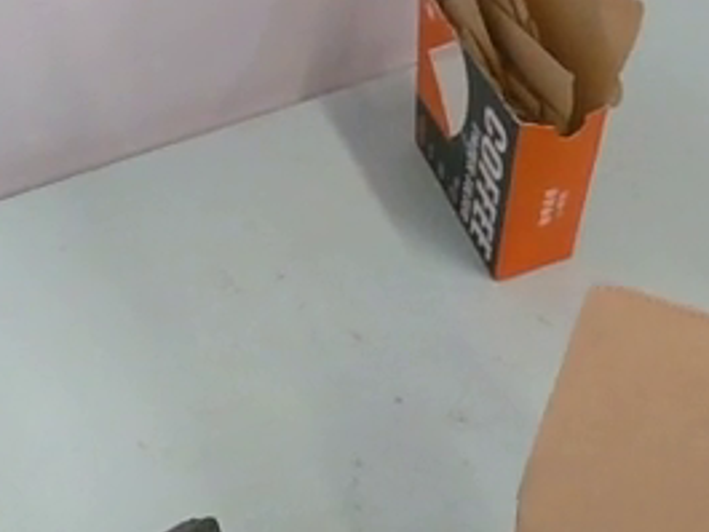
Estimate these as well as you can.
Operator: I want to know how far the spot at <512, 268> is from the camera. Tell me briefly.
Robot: Along the camera's viewing axis, the spot at <512, 268> is 65.0 cm out.
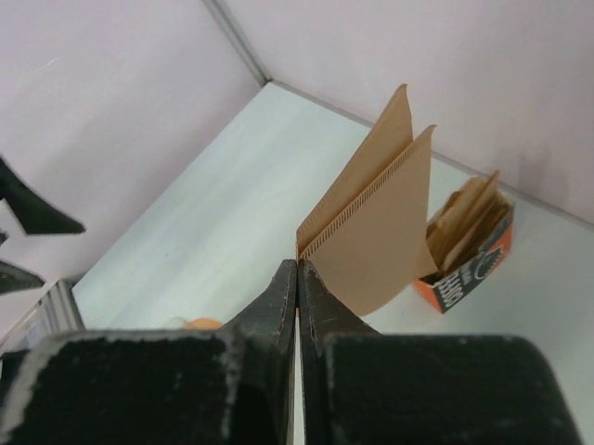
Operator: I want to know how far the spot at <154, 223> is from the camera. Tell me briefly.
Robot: Along the camera's viewing axis, the spot at <154, 223> is 85.1 cm out.
